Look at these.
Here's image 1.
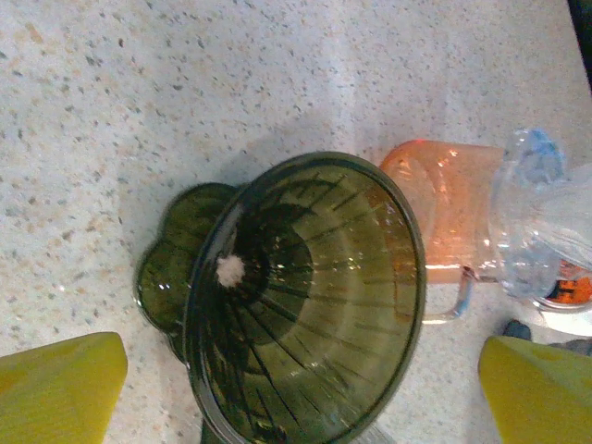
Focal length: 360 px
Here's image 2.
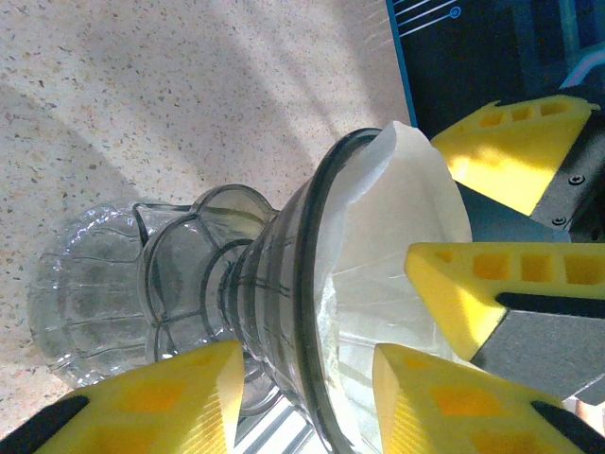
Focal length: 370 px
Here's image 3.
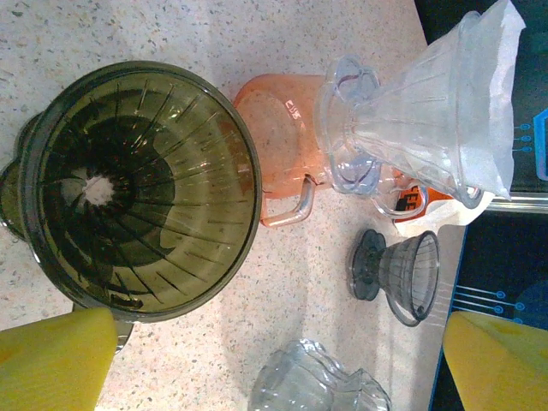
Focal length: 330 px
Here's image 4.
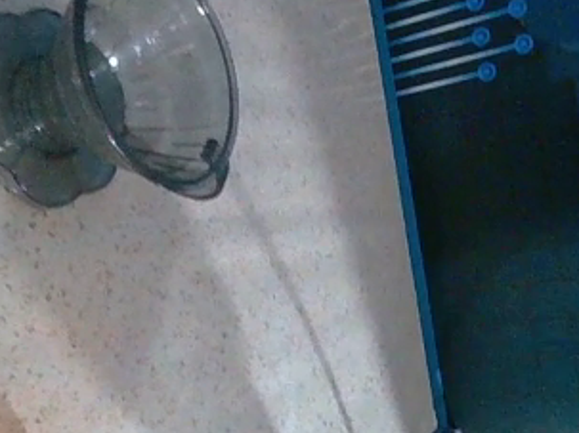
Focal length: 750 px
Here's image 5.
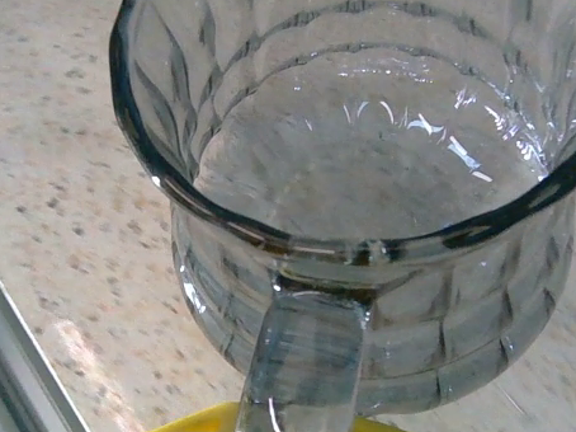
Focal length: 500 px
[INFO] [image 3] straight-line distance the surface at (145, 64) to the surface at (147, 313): 10 centimetres
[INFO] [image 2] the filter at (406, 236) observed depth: 14 centimetres
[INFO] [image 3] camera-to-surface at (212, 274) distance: 16 centimetres
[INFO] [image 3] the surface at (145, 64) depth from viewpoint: 13 centimetres
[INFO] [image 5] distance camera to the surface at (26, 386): 16 centimetres
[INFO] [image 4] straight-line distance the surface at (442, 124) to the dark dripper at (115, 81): 51 centimetres
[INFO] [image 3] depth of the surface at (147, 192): 20 centimetres
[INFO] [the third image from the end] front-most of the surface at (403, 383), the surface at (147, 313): the surface at (147, 313)
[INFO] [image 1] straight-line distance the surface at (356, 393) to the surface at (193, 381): 8 centimetres
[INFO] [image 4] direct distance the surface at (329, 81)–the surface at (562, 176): 26 centimetres
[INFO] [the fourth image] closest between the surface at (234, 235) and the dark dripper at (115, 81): the dark dripper at (115, 81)
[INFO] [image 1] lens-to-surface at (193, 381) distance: 10 centimetres
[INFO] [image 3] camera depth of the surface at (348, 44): 39 centimetres
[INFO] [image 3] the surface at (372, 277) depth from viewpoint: 43 centimetres
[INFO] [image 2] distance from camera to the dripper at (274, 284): 9 centimetres
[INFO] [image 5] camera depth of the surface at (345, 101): 16 centimetres
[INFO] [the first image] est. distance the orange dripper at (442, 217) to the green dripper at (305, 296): 9 centimetres
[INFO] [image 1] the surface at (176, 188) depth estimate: 17 centimetres
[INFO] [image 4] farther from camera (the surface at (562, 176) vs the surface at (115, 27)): the surface at (562, 176)
